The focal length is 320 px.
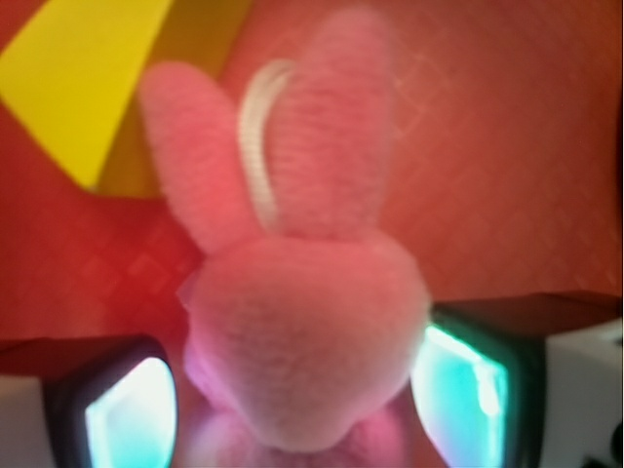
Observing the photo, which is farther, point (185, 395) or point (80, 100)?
point (185, 395)

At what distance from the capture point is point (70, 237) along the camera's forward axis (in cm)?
7.1

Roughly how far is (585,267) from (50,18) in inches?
4.79

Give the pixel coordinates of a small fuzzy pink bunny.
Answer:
[303,322]

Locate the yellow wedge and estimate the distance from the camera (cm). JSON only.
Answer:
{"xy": [78, 77], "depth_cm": 4.2}

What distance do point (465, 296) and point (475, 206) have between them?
0.022 meters

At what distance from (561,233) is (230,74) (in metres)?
0.088

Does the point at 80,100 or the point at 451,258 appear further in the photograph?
the point at 451,258

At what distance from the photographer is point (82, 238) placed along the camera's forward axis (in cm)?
7.1

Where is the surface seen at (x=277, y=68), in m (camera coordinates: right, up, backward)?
(-0.004, 0.036, -0.067)

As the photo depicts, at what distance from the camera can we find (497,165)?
7.4 centimetres

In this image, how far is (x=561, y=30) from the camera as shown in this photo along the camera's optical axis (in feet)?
0.235

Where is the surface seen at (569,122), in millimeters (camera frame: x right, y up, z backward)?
(68, 29, -73)

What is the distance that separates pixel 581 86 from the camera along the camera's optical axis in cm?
7.3

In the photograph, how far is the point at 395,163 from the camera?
73mm

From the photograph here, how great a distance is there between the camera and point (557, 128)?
0.073m

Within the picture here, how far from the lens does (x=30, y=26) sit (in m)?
0.041
